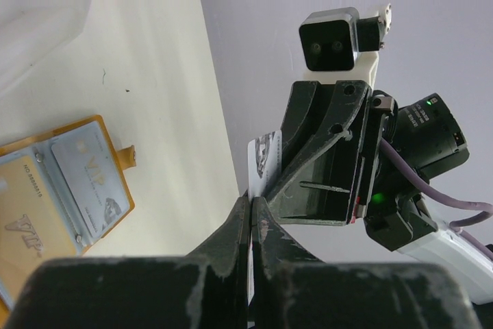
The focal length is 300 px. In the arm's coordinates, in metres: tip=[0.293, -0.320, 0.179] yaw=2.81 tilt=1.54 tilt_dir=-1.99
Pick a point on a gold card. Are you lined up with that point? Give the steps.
Gold card: pixel (9, 214)
Where the gripper would land if it went straight down: (10, 236)
Gap right in the picture ~ -0.008 m
Gap up in the picture ~ 0.013 m
Picture right, in the arm's axes = (cos(yaw), sin(yaw)) = (cos(2.81), sin(2.81)) = (-0.946, 0.326)
Picture up, in the arm's axes = (-sin(yaw), cos(yaw)) = (-0.326, -0.946)
Move = gap right * picture right + gap up * picture up = -0.008 * (-0.946, 0.326) + 0.013 * (-0.326, -0.946) = (0.003, -0.015) m
Target = tip + move = (0.293, -0.320) + (0.003, -0.015) = (0.296, -0.335) m
Distance to move = sqrt(0.003**2 + (-0.015)**2) = 0.015 m
Lined up (within 0.02 m)? 0.015 < 0.02, so yes
